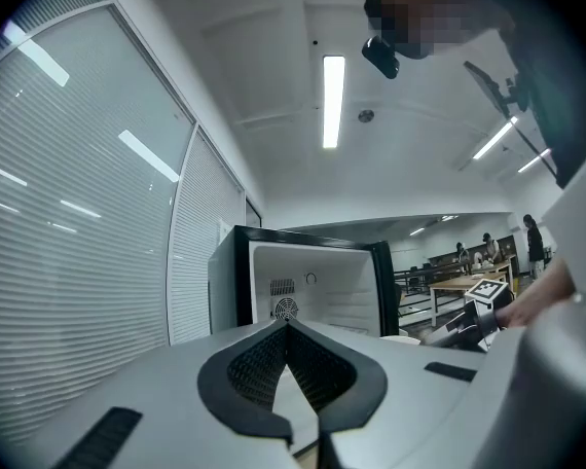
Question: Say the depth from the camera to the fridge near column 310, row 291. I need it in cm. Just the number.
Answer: 53

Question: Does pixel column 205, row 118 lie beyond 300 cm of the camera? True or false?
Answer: False

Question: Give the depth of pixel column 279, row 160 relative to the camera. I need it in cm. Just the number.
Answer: 280

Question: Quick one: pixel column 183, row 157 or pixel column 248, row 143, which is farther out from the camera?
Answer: pixel column 248, row 143

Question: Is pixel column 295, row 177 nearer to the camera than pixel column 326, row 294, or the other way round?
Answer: pixel column 326, row 294

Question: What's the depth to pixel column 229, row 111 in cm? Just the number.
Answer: 170

